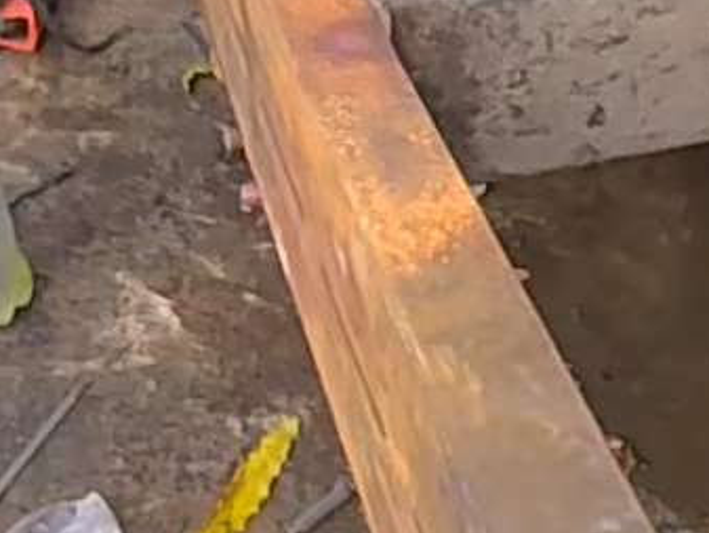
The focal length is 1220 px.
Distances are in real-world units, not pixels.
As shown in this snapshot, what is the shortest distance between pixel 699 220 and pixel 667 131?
1020 millimetres

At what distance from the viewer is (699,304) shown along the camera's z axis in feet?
4.51

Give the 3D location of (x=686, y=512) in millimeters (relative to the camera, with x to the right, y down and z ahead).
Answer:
(314, 232, 1133)

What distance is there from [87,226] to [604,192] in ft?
2.10

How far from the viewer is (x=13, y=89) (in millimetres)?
1709

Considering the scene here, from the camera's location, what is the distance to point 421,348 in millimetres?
312

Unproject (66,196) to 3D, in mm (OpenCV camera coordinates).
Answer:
(-349, -85, 1529)

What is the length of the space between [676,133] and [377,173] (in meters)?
0.21

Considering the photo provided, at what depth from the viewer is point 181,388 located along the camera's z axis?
1.28 metres

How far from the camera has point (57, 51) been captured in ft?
5.78

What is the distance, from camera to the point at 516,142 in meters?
0.52

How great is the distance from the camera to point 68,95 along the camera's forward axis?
169.1cm

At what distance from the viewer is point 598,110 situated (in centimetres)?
51.2

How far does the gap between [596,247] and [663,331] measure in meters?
0.17

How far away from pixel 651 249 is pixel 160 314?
58.5 cm

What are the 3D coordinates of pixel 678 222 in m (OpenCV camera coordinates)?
(0.407, -0.055, 1.501)

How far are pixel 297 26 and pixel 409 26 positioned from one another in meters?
0.05

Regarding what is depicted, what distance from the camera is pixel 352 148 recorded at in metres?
0.38
